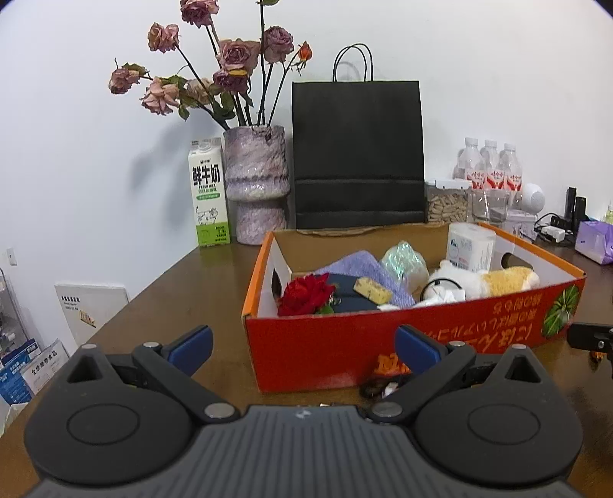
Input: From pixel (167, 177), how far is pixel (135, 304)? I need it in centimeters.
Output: Around 43.2 cm.
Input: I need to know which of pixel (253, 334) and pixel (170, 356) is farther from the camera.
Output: Pixel (253, 334) is deeper.
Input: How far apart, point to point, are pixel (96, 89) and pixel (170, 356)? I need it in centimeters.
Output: About 93.2 cm apart.
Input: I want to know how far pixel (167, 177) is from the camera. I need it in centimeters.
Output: About 66.6 cm from the camera.
